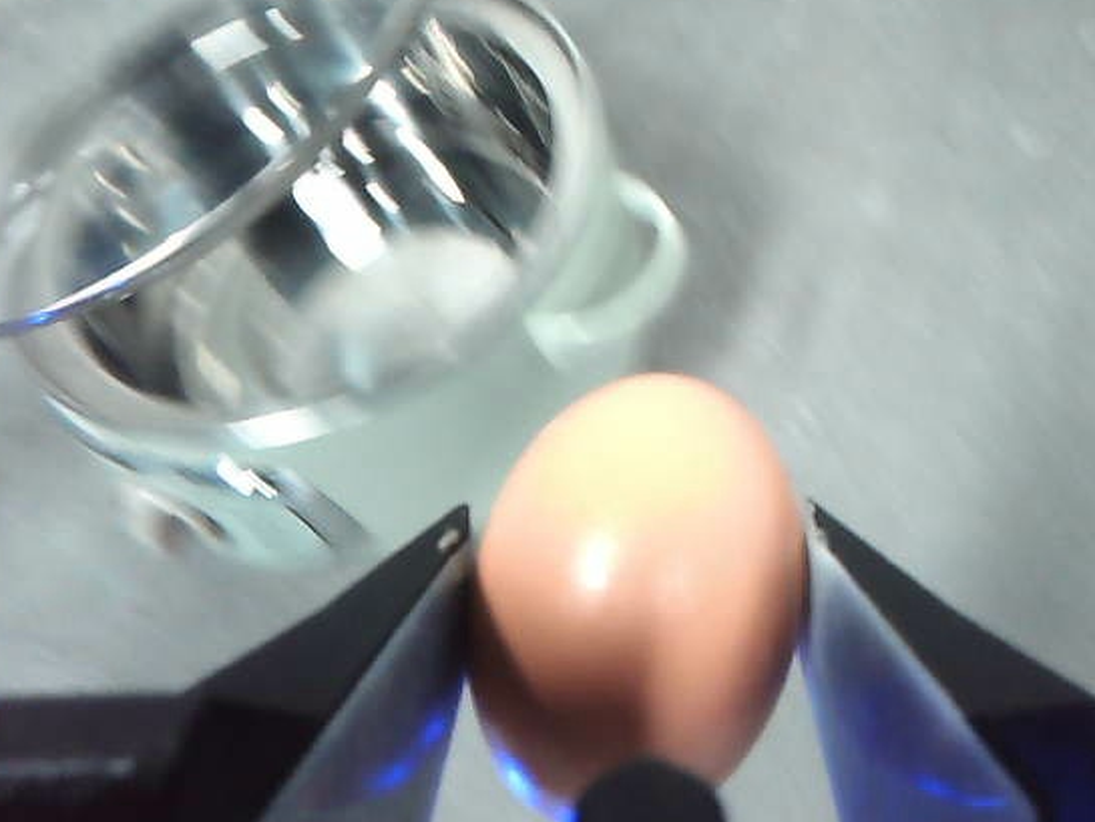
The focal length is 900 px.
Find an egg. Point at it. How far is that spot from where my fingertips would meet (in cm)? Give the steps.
Where the fingertips would meet: at (634, 527), depth ≈ 13.4 cm
Egg: at (639, 605), depth ≈ 9.9 cm
Ahead = object depth - fingertip depth = 9.9 - 13.4 = -3.5 cm
Right of the fingertips ≈ 0.1 cm
Down from the fingertips ≈ 0.2 cm
Total distance = sqrt(ahead^2 + right^2 + down^2) = sqrt((-3.5)^2 + 0.1^2 + 0.2^2) = 3.5 cm
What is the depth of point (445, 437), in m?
0.32
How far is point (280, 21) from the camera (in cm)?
40.5
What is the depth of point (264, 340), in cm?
44.6
